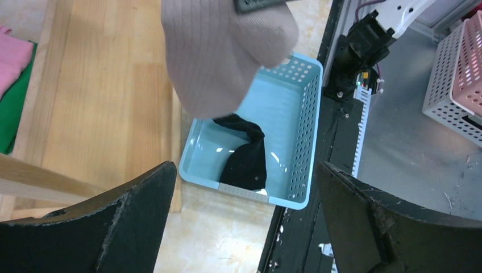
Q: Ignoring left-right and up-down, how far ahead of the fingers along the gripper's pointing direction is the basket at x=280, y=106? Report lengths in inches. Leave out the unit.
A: 12.2
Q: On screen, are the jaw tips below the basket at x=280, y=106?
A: yes
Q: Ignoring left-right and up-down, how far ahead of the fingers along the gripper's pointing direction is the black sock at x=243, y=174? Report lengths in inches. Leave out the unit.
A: 6.0
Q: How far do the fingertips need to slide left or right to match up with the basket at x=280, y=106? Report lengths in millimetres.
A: 76 right
